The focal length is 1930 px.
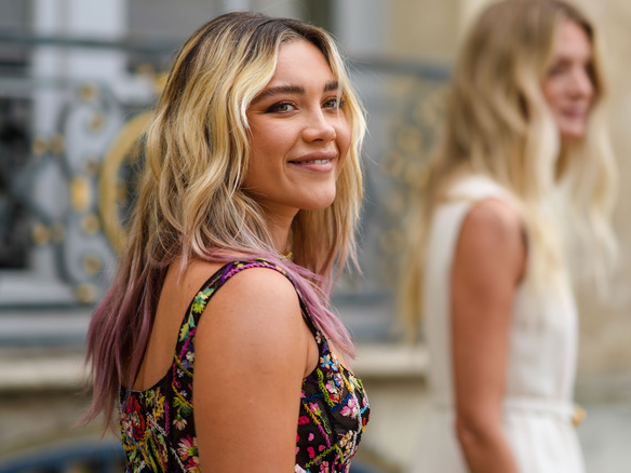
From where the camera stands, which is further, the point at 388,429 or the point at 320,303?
the point at 388,429

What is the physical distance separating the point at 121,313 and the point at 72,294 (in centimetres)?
581

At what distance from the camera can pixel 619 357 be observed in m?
11.4

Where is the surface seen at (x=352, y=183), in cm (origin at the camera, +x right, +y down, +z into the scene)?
(6, -9, 334)

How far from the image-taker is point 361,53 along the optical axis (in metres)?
10.1

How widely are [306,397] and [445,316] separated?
2.42 metres

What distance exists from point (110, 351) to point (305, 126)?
49 cm

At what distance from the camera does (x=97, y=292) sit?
869cm

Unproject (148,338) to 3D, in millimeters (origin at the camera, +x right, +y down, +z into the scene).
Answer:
(-254, 155, 2936)

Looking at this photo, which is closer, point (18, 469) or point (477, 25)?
point (477, 25)

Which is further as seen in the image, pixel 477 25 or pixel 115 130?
pixel 115 130

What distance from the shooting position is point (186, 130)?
2914 millimetres

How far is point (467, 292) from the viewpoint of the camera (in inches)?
197

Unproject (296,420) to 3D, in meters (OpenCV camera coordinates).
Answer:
(-0.03, 0.25, 2.66)

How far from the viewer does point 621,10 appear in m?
11.4

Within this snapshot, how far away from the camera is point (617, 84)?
11.5m

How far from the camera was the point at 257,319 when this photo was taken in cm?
260

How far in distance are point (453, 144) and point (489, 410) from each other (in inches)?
46.6

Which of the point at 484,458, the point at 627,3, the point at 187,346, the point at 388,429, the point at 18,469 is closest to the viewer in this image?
the point at 187,346

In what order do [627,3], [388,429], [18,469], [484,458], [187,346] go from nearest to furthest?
1. [187,346]
2. [484,458]
3. [18,469]
4. [388,429]
5. [627,3]

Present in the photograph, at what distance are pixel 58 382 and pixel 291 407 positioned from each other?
18.3 feet

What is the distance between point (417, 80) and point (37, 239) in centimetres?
261

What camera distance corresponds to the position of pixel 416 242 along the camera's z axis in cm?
606
